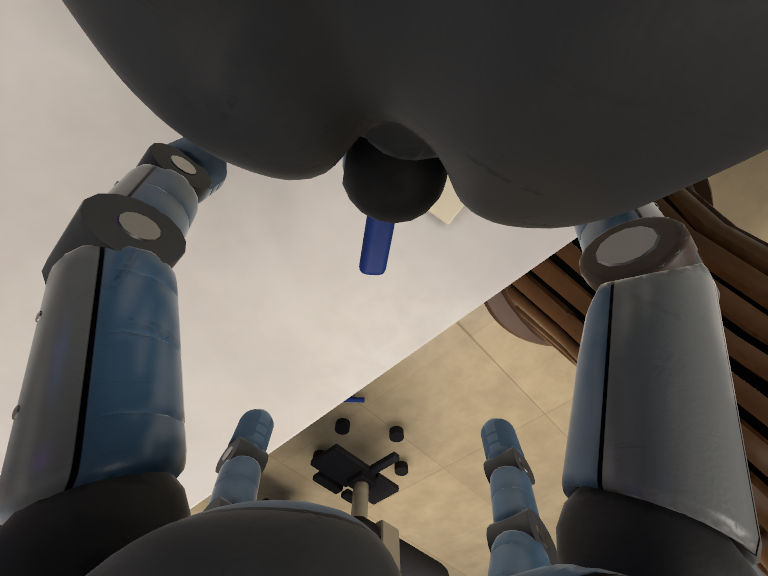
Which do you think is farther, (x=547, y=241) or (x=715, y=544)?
(x=547, y=241)

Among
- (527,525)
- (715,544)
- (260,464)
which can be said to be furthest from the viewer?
(260,464)

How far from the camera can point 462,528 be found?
192.9cm

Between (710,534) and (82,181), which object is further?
(82,181)

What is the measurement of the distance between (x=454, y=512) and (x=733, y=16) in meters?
2.303

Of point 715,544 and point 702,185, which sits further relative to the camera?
point 702,185

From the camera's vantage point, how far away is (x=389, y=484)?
1475mm

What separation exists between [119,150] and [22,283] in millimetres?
212

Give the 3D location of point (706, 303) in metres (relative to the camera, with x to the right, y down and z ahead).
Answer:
(0.062, 0.003, 0.061)

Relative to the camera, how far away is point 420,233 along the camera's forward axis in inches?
12.92

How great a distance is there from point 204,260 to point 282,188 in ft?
0.400

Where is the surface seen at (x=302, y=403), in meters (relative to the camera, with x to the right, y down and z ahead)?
(-0.113, 0.161, 0.439)

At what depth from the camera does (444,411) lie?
4.850ft

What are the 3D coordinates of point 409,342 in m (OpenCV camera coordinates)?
(0.032, 0.068, 0.391)

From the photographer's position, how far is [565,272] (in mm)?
719

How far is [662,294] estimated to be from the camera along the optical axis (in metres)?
0.062

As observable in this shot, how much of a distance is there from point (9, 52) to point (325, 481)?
1.623 m

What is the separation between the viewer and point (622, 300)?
0.215ft

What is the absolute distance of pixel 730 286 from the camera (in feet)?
1.789

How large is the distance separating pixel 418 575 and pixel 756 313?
3.843 ft

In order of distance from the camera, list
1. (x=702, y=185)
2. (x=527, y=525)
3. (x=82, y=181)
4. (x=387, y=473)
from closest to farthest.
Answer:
(x=527, y=525) < (x=82, y=181) < (x=702, y=185) < (x=387, y=473)

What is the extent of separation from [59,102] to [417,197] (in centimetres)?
38.8

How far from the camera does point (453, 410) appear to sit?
58.08 inches
